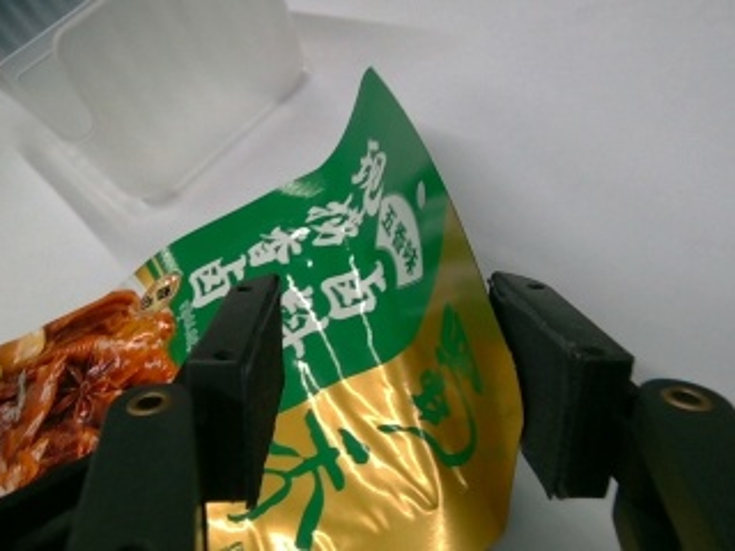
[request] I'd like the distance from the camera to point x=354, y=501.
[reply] 5 in.
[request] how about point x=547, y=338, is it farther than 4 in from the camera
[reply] No.
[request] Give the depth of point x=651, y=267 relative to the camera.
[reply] 6 in.
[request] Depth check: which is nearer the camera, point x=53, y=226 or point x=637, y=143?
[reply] Point x=637, y=143.
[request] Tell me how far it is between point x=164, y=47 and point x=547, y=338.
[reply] 9 in.
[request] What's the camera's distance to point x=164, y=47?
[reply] 9 in.
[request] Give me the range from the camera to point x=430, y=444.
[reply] 5 in.
